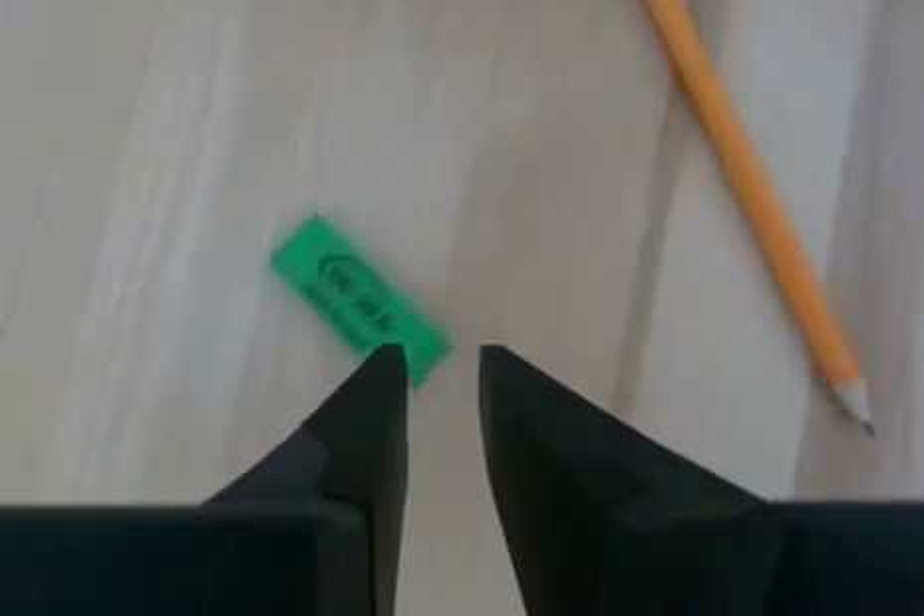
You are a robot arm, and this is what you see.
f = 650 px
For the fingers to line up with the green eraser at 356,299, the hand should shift 1.8 centimetres left.
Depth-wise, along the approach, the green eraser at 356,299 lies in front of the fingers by 4.9 centimetres.
